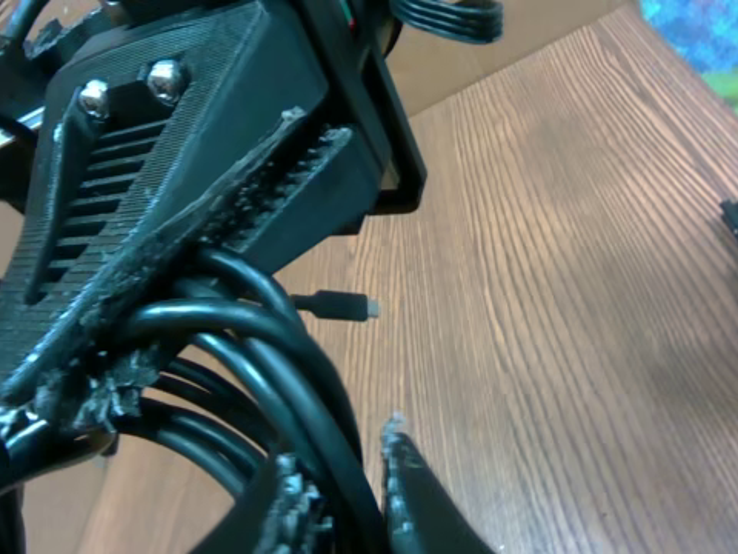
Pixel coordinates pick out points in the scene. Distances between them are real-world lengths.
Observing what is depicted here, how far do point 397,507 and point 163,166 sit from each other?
6.1cm

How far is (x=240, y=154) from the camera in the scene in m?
0.09

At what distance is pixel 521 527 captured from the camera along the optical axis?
349 mm

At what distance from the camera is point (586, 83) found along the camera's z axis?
606 millimetres

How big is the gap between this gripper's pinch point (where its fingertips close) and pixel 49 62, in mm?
120

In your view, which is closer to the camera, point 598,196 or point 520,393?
point 520,393

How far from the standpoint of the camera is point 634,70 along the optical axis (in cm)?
57.5

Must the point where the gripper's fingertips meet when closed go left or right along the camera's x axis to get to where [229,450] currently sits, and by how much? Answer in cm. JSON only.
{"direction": "left", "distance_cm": 2.6}

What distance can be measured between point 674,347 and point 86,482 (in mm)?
670

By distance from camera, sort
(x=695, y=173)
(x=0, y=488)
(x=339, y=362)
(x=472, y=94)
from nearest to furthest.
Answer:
(x=0, y=488) < (x=695, y=173) < (x=339, y=362) < (x=472, y=94)

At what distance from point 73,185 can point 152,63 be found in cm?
2.7

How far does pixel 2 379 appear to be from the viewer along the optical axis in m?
0.07

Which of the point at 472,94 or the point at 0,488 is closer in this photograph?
the point at 0,488

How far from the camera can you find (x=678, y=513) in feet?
1.01

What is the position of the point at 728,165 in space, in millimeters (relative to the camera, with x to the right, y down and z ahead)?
(312, -97, 436)

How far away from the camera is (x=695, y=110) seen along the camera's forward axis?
49.3 centimetres

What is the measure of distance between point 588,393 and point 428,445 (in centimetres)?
13.6

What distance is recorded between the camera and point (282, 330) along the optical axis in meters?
0.08

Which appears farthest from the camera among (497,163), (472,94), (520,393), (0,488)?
(472,94)

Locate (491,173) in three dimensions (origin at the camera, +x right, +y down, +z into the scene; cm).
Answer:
(14.5, -12.3, 59.8)

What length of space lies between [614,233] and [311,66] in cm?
43.1

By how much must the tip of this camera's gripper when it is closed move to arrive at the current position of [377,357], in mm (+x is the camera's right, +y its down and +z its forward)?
(12, 49, 422)

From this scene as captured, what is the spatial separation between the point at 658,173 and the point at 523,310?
18.3cm

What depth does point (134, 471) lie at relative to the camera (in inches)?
24.33

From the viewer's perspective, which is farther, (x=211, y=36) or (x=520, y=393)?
(x=520, y=393)

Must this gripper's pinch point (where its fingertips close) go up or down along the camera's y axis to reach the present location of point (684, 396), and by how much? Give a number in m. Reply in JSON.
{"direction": "down", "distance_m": 0.048}

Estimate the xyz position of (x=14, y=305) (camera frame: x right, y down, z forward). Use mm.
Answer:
(-57, 5, 78)
